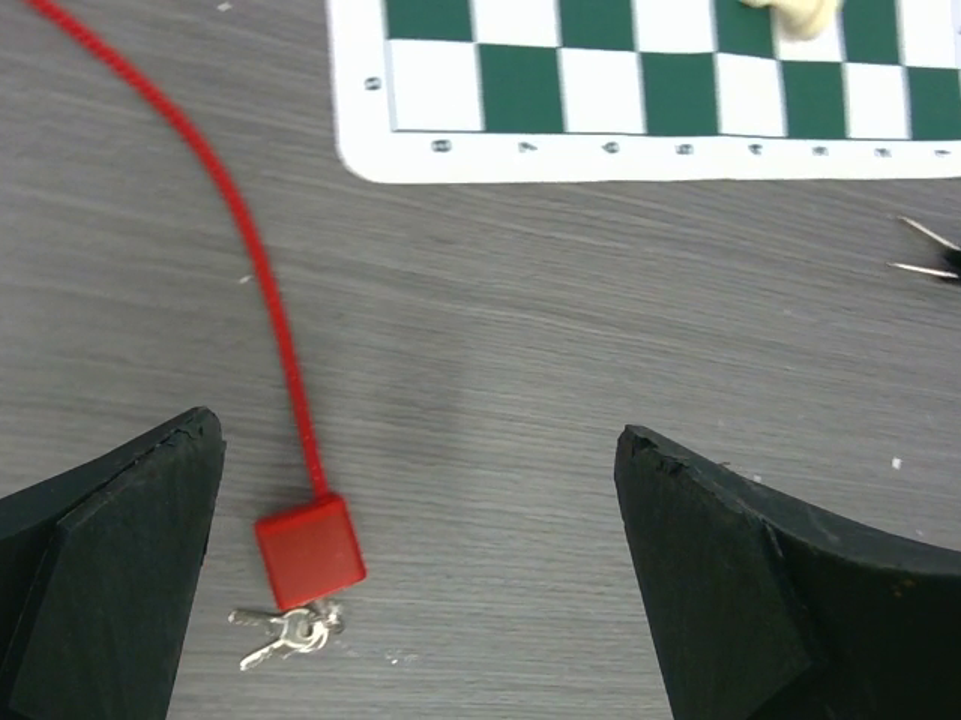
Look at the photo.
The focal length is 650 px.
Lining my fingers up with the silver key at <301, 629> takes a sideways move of 4.7 centimetres left.
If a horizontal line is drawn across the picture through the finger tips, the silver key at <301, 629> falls below it.
